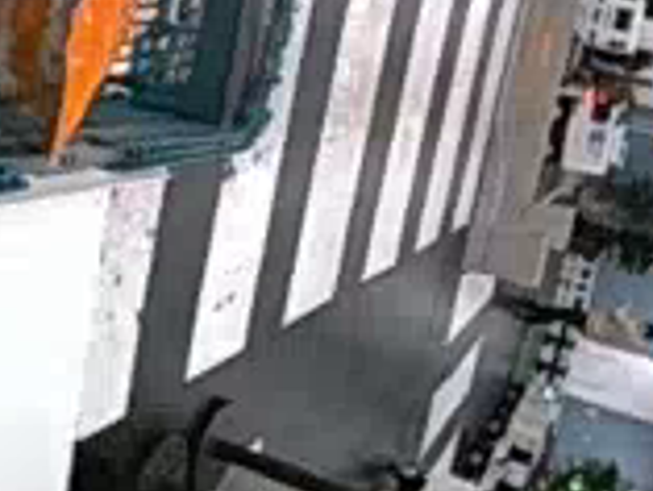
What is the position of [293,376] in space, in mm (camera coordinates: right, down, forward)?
(-142, 523, 3698)

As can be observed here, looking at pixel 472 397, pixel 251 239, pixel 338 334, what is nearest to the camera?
pixel 251 239

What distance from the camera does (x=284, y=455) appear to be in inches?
152.04

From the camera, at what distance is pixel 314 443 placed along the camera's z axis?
4236 millimetres

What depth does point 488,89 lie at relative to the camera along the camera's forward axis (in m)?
5.951

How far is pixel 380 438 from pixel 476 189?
1.950 meters

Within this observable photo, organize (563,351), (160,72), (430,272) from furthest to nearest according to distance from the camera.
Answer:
(563,351) > (430,272) > (160,72)

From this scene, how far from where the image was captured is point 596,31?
346.03 inches

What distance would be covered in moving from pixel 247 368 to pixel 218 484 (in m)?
0.406

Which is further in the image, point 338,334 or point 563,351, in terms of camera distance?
point 563,351

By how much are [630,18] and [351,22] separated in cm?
645.0

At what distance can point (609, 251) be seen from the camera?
13931 mm

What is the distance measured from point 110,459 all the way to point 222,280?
641mm

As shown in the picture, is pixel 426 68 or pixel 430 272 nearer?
pixel 426 68

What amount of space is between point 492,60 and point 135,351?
406.0cm

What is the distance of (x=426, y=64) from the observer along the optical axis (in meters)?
4.298

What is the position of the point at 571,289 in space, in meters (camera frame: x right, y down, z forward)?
(3.761, 0.649, 14.340)

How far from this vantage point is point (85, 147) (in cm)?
34.7

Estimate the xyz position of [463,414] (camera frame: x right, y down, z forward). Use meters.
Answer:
(1.330, 1.646, 9.175)

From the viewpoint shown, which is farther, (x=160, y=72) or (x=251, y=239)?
(x=251, y=239)

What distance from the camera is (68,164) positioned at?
328mm

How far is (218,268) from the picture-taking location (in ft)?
8.862

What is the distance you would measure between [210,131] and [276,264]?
2718 mm
